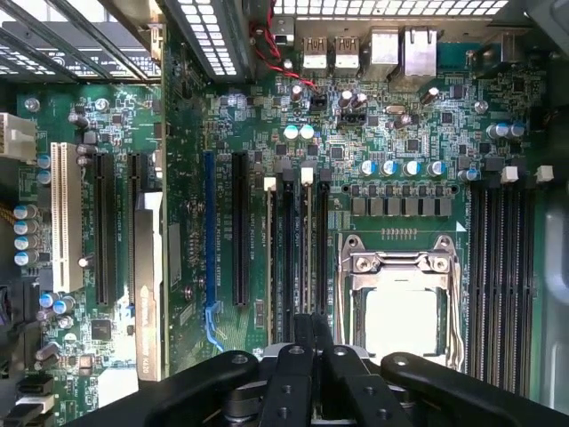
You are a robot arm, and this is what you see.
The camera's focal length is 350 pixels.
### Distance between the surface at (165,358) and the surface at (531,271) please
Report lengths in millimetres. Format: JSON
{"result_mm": 212}

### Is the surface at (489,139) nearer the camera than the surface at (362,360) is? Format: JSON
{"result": false}

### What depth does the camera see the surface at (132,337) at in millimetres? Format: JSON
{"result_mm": 214}

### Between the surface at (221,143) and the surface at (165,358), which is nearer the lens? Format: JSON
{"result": "surface at (165,358)"}

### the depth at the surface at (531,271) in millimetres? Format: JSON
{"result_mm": 211}

